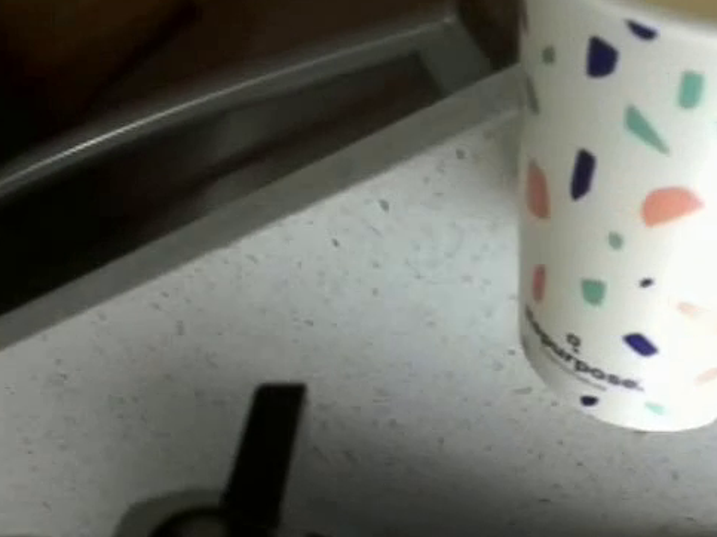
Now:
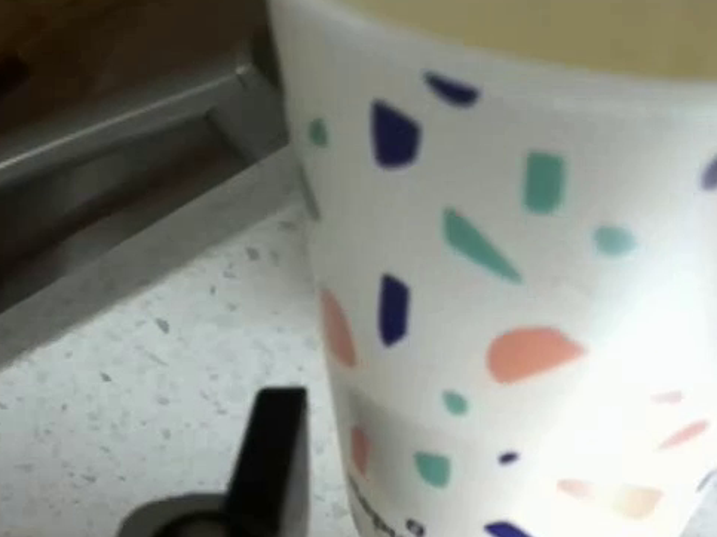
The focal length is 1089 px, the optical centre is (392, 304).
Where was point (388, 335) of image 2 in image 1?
[576, 192]
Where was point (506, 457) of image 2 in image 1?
[645, 282]
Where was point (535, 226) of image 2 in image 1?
[682, 118]
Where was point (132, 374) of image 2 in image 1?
[355, 241]
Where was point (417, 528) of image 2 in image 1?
[575, 340]
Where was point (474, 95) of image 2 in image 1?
[654, 34]
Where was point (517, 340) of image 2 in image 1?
[661, 195]
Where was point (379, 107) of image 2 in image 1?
[593, 39]
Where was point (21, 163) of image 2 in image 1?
[264, 84]
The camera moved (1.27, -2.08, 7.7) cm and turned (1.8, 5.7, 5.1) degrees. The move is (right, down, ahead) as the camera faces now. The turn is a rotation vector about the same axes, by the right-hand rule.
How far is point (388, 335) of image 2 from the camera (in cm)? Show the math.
In image 1: (576, 192)
Lens distortion: small
Without the rotation = (576, 192) rotated by (-1.8, -5.7, -5.1) degrees = (457, 217)
Shift in y = 217 - 335 = -118 px
Pixels from centre = 217 - 304 = -87 px
Depth = (focal length * move down - pixels from centre * move ahead) / shift = (1089 * (-2.08) - (-87) * 7.7) / (-118) = (-2265.12 - (-669.9)) / (-118) = -1595.22 / (-118) = 13.5 cm
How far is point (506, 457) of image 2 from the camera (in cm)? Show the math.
In image 1: (645, 282)
Lens distortion: small
Without the rotation = (645, 282) rotated by (-1.8, -5.7, -5.1) degrees = (532, 299)
Shift in y = 299 - 457 = -158 px
Pixels from centre = 299 - 304 = -5 px
Depth = (focal length * move down - pixels from centre * move ahead) / shift = (1089 * (-2.08) - (-5) * 7.7) / (-158) = (-2265.12 - (-38.5)) / (-158) = -2226.62 / (-158) = 14.1 cm
